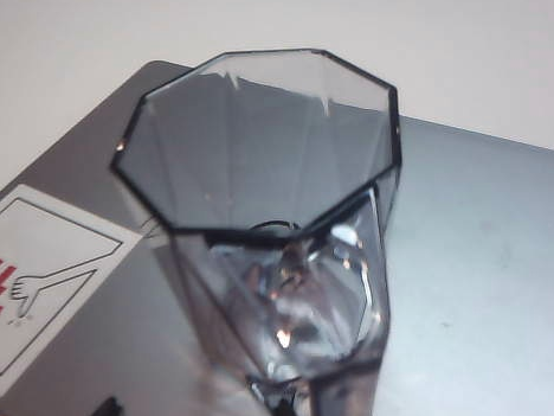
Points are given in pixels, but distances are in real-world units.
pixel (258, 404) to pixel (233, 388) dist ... 12 mm.
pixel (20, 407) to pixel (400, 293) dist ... 160 mm.
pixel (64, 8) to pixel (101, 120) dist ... 222 mm.
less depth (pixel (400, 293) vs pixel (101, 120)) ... Pixel (400, 293).
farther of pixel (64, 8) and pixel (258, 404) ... Pixel (64, 8).
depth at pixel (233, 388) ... 206 mm.
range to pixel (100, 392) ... 210 mm.
